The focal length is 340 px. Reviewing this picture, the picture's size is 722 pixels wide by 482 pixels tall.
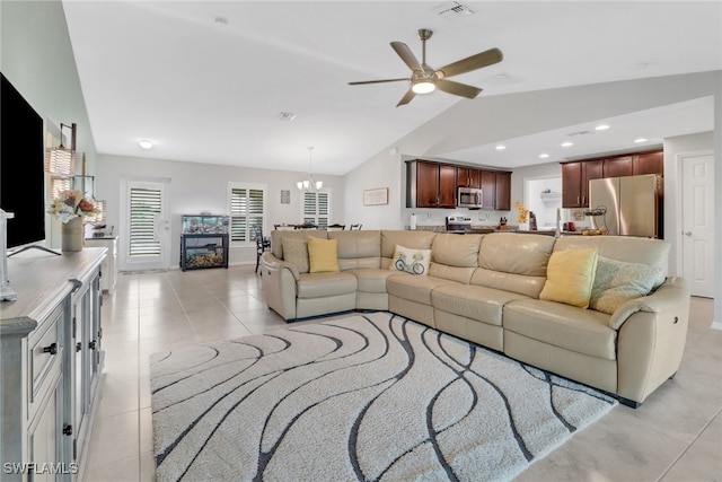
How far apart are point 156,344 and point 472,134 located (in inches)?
207

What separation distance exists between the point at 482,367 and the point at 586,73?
3521 millimetres

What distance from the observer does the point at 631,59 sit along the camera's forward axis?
336 centimetres

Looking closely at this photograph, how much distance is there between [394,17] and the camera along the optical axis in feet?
10.2

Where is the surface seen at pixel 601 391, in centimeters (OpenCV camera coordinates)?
(158, 99, 226)

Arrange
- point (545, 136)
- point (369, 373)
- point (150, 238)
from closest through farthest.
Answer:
1. point (369, 373)
2. point (545, 136)
3. point (150, 238)

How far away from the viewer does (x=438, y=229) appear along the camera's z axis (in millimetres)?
7109

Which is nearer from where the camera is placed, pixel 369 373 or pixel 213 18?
pixel 369 373

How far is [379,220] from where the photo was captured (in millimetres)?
7512

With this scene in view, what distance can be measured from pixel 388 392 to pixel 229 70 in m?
4.14

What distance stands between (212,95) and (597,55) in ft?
15.4

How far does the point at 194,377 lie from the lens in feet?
7.95

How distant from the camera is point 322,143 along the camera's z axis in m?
7.07

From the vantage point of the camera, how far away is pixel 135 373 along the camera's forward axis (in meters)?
2.56

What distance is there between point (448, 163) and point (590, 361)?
207 inches

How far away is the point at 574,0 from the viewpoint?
2605mm

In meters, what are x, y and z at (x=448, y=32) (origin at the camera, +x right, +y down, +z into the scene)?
(0.84, -2.00, 3.29)

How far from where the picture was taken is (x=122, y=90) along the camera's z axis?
4629 mm

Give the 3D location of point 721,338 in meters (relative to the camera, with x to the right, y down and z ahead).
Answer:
(3.48, 0.94, 3.32)

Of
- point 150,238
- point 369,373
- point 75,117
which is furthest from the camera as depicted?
point 150,238

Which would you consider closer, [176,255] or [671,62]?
[671,62]

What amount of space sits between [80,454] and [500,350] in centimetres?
274

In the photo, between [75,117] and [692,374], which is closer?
[692,374]
